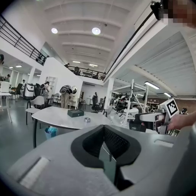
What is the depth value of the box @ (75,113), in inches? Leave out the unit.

36.1

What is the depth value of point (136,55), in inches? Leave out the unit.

46.4

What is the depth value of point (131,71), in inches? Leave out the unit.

99.7

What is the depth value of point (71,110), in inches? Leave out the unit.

37.3

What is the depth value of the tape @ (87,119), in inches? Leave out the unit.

32.7

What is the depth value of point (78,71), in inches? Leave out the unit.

246.1

